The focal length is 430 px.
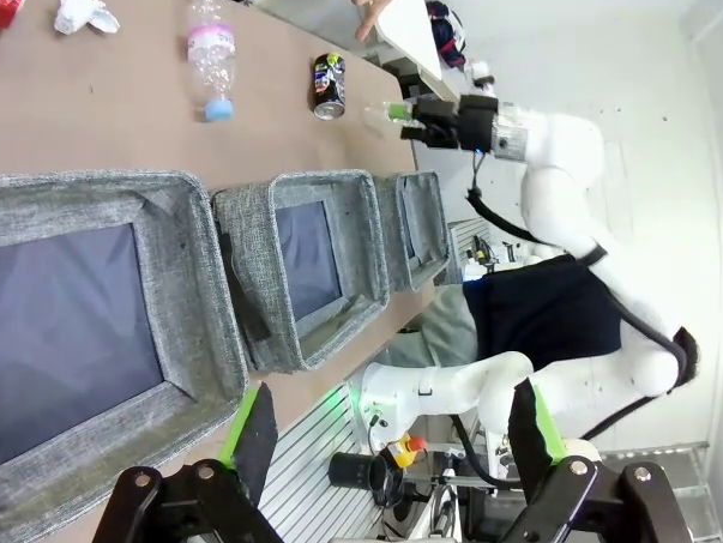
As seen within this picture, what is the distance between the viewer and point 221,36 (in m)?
0.432

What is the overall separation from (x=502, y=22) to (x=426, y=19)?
6.720 ft

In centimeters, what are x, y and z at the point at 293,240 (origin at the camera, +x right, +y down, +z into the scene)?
(-9.5, -4.4, 60.2)

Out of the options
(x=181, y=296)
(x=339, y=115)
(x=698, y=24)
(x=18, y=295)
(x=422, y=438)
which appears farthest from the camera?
(x=698, y=24)

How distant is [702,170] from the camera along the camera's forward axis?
2.619 m

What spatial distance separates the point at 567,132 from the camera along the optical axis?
590mm

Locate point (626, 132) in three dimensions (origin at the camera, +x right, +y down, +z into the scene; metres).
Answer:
(2.071, -1.106, 2.860)

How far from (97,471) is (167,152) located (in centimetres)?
32.1

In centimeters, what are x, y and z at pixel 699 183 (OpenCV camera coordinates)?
(266.0, -71.2, 264.9)

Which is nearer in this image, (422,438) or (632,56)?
(422,438)

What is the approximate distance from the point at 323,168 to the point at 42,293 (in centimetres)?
49.8

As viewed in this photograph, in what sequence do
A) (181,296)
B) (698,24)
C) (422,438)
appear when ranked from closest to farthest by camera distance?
(181,296)
(422,438)
(698,24)

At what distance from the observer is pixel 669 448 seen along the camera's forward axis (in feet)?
10.143

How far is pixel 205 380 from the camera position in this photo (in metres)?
0.407

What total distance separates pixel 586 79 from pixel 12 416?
12.301 ft

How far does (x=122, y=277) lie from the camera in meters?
0.359

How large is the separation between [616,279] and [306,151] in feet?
1.722

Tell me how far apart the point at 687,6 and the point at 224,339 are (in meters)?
3.947

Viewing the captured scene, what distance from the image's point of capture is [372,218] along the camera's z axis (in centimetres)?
68.6

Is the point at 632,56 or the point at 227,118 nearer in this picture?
the point at 227,118

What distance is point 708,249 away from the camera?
270.6cm

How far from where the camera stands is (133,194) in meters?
0.355

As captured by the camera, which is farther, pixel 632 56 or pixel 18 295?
pixel 632 56
